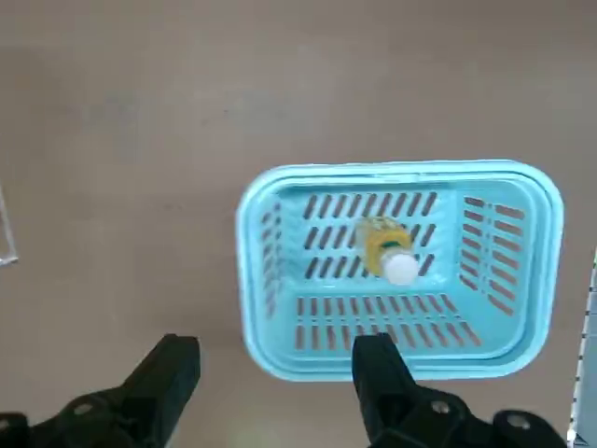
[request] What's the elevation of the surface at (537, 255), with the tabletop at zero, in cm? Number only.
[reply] 17.0
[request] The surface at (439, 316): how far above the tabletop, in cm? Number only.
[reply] 8.1
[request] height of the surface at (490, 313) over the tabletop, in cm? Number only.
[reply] 11.4
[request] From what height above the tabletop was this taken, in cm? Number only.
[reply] 53.1
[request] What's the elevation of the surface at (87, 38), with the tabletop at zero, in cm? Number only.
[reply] 0.0
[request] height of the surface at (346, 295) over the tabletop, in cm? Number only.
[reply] 1.8
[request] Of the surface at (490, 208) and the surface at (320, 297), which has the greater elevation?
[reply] surface at (490, 208)
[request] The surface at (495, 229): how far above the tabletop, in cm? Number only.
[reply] 10.3
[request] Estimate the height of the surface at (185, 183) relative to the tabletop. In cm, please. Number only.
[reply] 0.0
